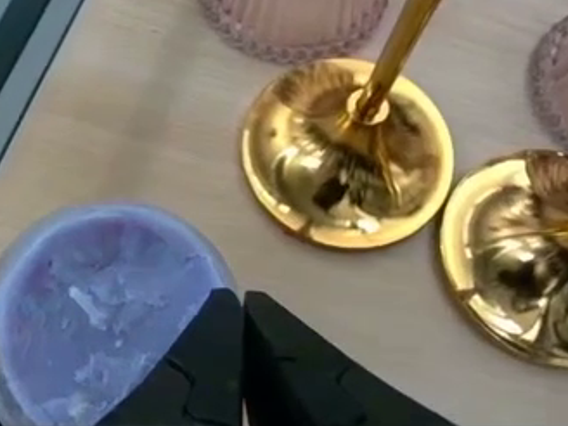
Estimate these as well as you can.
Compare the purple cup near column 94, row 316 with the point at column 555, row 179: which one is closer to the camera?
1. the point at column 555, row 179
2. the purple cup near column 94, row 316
2

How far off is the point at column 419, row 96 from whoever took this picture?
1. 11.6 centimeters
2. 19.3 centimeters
2

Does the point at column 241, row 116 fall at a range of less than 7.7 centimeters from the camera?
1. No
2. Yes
1

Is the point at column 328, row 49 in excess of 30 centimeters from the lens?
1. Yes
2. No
2

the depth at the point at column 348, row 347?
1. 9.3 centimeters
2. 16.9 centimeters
2

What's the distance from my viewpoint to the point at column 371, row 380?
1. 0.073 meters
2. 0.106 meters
1

